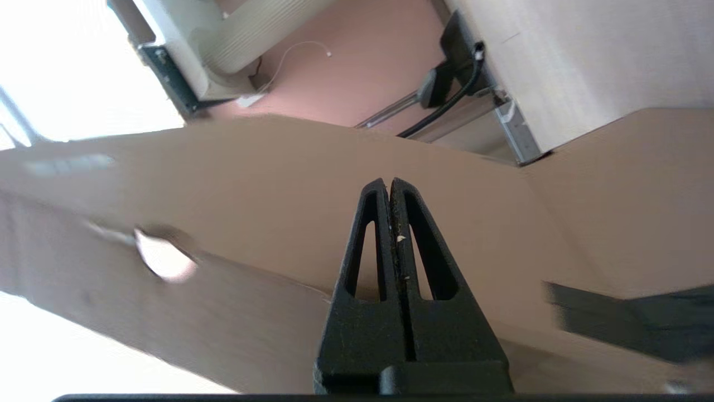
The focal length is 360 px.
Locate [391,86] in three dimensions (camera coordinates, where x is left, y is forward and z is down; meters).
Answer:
(-0.120, 1.336, -0.430)

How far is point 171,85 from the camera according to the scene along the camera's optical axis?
3.433 ft

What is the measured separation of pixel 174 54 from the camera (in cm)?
105.1

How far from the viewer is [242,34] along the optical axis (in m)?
1.141

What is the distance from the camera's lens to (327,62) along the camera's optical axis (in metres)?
1.375

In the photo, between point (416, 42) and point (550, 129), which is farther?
point (416, 42)

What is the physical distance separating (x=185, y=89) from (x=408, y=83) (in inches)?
29.53

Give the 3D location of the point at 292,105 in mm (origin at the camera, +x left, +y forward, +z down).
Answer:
(273, 1468, -395)

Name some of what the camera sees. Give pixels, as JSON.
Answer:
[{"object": "lid", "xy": [251, 185]}]

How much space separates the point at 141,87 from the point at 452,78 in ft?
4.451

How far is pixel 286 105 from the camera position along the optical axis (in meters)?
1.476

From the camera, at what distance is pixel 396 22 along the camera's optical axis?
126.5 cm

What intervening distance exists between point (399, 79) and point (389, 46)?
0.402ft

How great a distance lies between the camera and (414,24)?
125.1 centimetres

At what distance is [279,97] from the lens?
58.03 inches

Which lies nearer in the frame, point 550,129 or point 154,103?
point 550,129

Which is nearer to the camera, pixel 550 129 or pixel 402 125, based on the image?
pixel 550 129

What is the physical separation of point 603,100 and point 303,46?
1196 mm
